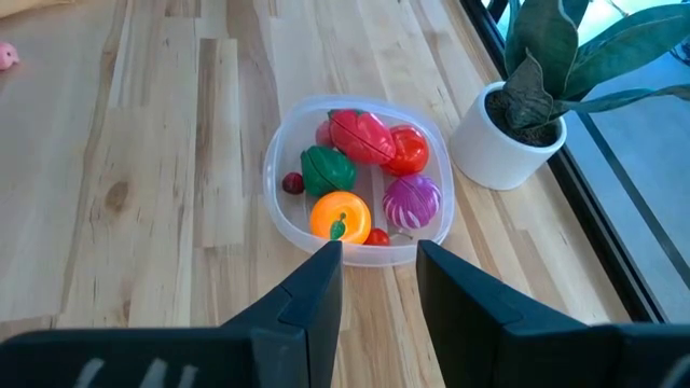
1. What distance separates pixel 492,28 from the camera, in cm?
54.4 cm
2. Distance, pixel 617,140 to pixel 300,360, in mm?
2619 mm
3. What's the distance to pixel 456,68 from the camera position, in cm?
49.7 cm
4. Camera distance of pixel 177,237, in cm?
30.6 cm
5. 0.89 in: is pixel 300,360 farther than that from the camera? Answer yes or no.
yes
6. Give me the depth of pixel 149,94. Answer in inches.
14.8 in
